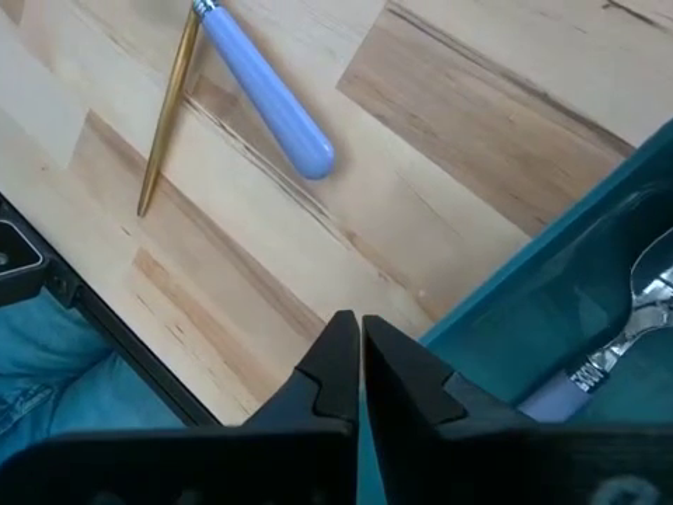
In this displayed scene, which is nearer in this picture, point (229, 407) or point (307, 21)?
point (307, 21)

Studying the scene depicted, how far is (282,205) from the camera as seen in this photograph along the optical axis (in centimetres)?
20.8

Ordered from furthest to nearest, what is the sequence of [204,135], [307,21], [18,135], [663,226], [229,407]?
[18,135], [229,407], [204,135], [307,21], [663,226]

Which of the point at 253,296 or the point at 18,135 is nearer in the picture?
the point at 253,296

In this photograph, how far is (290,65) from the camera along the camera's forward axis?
0.194 metres

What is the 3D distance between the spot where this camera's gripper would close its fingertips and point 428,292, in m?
0.085

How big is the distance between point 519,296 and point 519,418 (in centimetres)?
11.5

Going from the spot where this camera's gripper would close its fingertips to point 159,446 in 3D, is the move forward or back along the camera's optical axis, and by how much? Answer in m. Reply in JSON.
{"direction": "back", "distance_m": 0.076}

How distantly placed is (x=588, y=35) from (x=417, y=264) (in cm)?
9.9

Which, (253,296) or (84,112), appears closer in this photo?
(253,296)

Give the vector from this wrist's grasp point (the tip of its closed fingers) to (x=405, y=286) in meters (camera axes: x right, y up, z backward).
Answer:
(0.021, 0.004, -0.083)

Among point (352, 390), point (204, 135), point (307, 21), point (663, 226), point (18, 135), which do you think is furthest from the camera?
point (18, 135)

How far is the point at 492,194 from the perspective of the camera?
0.172 metres

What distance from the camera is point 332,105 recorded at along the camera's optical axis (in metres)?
0.190

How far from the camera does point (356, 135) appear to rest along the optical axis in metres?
0.188

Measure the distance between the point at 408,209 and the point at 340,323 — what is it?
9.9cm

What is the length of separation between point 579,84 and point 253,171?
0.135 m

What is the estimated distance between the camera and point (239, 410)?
0.787 feet

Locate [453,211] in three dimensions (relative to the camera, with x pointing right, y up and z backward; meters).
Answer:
(0.045, 0.016, -0.178)

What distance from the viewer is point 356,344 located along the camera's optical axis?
85mm

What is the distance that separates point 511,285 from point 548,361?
0.112 ft

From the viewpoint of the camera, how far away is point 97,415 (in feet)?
1.592

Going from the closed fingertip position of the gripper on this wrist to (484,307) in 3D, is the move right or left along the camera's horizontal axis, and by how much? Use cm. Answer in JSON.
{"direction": "right", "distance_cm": 4.6}

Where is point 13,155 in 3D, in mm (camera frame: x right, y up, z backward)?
(-204, 62, -279)

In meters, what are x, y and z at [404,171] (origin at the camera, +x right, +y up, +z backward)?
(0.027, 0.032, -0.183)

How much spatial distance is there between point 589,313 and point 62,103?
284mm

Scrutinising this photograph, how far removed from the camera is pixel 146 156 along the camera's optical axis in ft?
0.774
